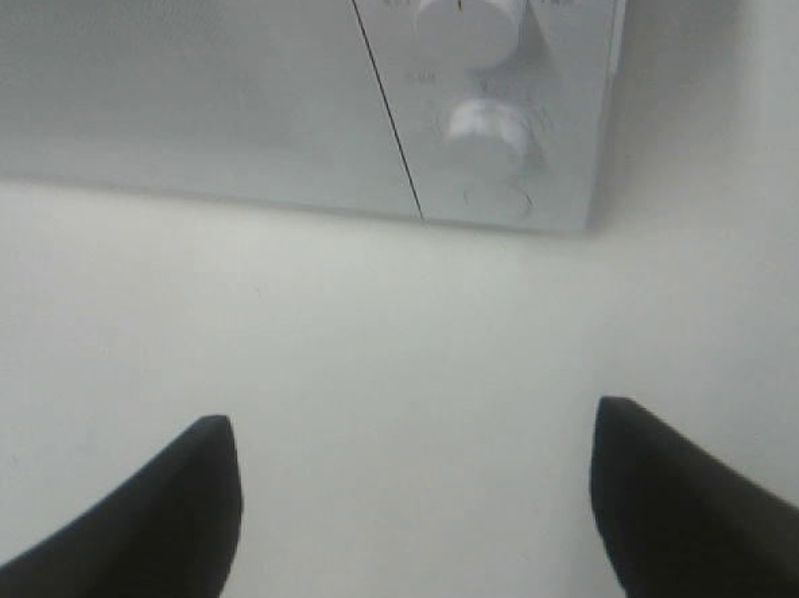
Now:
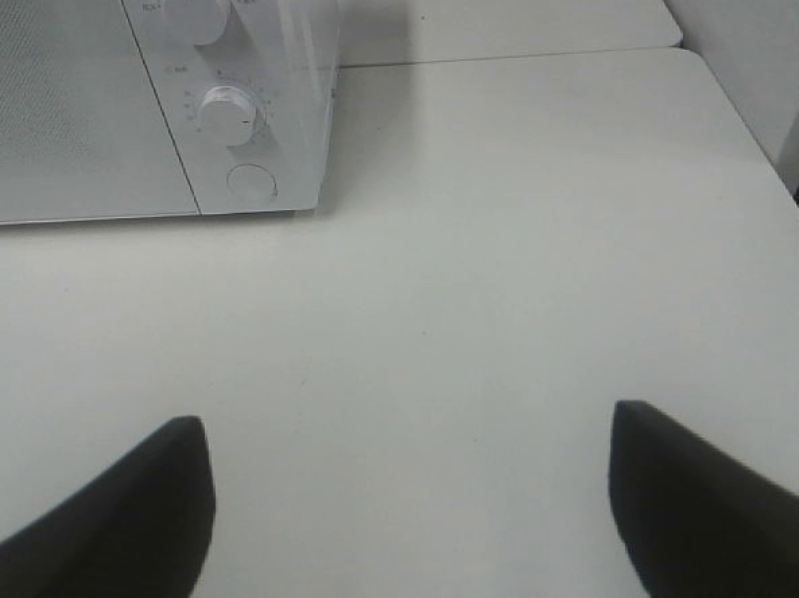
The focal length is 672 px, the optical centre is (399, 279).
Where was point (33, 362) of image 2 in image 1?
hidden
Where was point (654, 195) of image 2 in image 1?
out of view
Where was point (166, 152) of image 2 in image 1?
[390, 158]
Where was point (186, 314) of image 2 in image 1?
[401, 379]
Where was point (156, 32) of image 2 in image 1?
[399, 30]
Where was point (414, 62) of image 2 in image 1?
out of view
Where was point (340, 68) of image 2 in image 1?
out of view
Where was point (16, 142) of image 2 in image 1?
[205, 124]
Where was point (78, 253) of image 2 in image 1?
[277, 256]
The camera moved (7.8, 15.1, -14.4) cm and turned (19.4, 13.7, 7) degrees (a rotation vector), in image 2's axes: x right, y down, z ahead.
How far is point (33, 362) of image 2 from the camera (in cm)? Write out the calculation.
In image 1: hidden, so can't triangulate
Depth by eye: about 43.2 cm
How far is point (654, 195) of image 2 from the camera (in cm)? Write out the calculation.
In image 1: out of view, so can't triangulate
Depth by eye: about 54.3 cm
